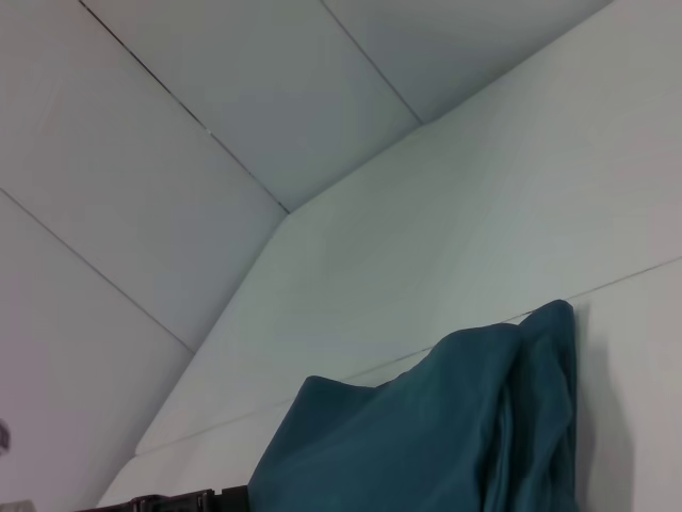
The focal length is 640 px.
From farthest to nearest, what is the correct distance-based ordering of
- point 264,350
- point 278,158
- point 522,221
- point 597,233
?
point 278,158 > point 264,350 > point 522,221 > point 597,233

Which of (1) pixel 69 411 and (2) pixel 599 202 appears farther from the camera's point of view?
(1) pixel 69 411

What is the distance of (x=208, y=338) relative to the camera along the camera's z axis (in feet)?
3.791

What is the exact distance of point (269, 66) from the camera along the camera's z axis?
110.7cm

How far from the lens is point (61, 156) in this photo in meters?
1.051

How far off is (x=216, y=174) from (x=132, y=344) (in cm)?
37.6

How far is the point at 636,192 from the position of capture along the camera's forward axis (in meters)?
0.520

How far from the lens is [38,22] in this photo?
1.068m

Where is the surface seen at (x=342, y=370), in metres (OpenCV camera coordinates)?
(-0.004, 0.115, 0.668)

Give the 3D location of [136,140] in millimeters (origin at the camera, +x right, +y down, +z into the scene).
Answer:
(-372, -212, 1153)

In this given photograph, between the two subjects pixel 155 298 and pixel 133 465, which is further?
pixel 155 298

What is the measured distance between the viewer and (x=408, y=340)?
2.009 ft

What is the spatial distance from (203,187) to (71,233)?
273 millimetres

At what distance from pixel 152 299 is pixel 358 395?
0.640 meters

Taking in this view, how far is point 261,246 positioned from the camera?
1304 millimetres

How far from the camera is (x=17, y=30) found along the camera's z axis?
3.414 ft

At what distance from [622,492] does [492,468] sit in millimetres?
68

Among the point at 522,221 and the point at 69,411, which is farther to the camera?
the point at 69,411

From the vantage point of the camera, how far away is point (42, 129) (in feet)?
3.400

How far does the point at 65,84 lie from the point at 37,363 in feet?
1.513

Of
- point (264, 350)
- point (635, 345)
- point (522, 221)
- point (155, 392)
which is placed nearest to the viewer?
point (635, 345)

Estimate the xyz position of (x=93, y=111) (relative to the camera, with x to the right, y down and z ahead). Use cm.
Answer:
(-43.0, -25.1, 110.6)

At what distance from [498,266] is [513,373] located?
18.9 cm
